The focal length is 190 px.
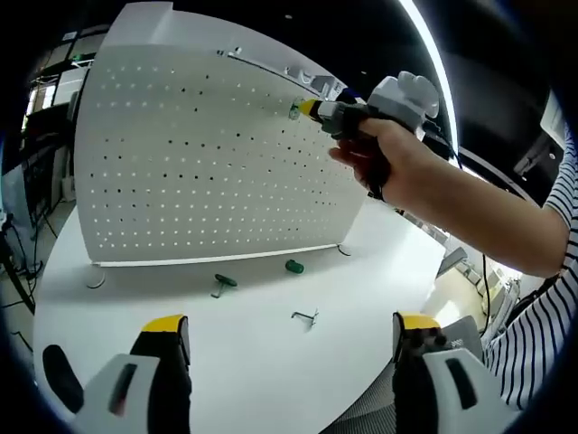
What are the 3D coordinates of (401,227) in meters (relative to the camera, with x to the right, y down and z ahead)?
(0.863, 0.010, 1.304)

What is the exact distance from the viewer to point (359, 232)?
840 mm

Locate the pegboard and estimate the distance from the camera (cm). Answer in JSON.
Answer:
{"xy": [208, 163], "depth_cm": 26.6}

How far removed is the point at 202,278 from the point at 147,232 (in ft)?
0.442

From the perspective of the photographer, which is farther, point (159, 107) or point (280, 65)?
point (280, 65)

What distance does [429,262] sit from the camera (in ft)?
2.804

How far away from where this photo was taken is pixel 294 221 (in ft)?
1.487

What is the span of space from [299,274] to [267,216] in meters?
0.157

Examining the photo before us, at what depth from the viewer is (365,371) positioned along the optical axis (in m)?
0.248

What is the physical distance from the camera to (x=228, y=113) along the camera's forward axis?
9.34 inches

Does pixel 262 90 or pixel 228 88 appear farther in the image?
pixel 262 90

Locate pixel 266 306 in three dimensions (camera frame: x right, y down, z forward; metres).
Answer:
(-0.043, 0.147, 0.330)

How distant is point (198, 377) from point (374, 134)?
360mm

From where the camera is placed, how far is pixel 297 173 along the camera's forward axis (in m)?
0.376

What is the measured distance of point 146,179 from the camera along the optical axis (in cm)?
21.9

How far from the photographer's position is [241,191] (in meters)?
0.330

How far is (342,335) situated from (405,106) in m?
0.378

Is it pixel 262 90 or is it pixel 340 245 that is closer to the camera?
pixel 262 90
